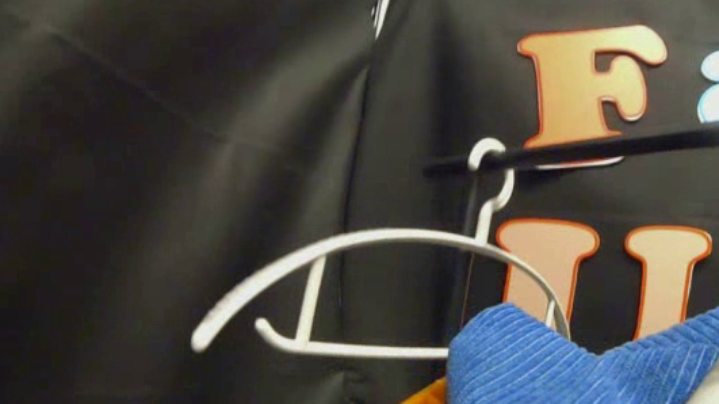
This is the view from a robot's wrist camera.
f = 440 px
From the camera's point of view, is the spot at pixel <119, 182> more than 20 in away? Nope.
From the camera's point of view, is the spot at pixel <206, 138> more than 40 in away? Nope.
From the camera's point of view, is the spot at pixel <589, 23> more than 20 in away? Yep.
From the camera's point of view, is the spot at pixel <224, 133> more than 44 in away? Nope.
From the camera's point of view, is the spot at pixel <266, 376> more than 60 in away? Nope.
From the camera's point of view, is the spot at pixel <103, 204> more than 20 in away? Nope.
